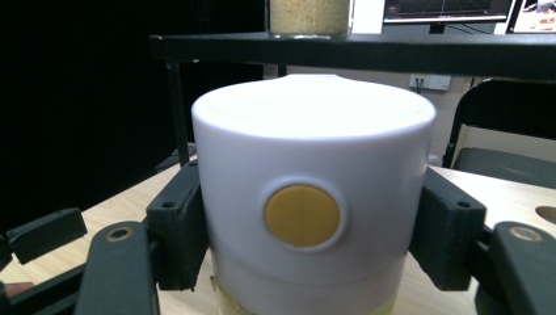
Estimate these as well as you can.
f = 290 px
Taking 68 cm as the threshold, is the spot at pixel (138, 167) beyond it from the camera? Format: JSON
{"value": true}
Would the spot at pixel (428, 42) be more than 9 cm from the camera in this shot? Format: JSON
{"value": true}
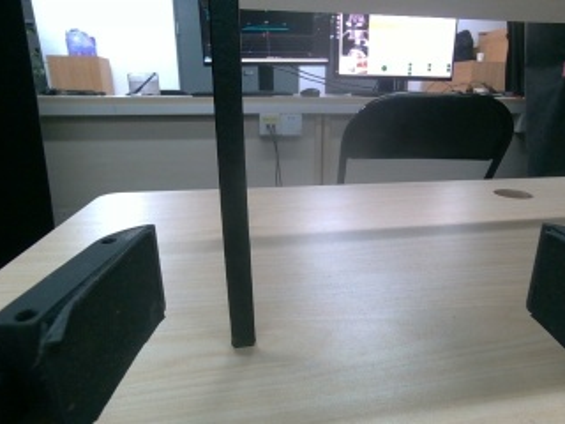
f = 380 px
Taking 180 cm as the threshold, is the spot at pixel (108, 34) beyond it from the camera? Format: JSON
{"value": true}
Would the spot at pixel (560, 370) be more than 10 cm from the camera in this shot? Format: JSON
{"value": true}
